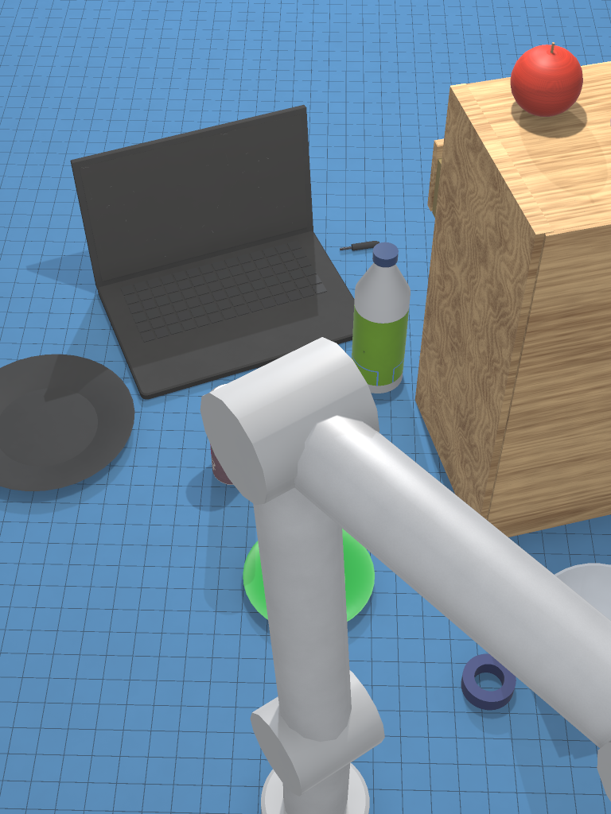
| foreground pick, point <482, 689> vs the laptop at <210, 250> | Point <482, 689> |
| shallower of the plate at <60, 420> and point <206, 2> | The plate at <60, 420> |
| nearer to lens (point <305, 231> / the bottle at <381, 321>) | The bottle at <381, 321> |
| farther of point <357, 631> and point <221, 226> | Point <221, 226> |
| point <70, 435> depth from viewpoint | 1.53 m |
